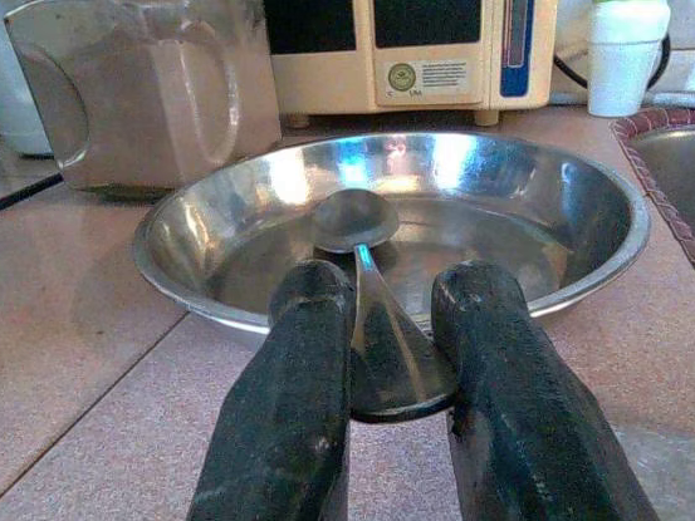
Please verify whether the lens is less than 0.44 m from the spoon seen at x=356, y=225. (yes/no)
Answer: Yes
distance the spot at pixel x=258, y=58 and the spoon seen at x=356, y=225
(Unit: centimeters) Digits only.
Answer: 14.9
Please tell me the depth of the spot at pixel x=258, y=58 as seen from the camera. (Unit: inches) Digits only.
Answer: 12.5
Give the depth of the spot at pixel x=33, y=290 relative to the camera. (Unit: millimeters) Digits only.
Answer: 224
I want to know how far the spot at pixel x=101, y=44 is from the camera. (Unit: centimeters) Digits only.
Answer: 26.5
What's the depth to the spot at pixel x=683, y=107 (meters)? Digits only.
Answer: 0.397
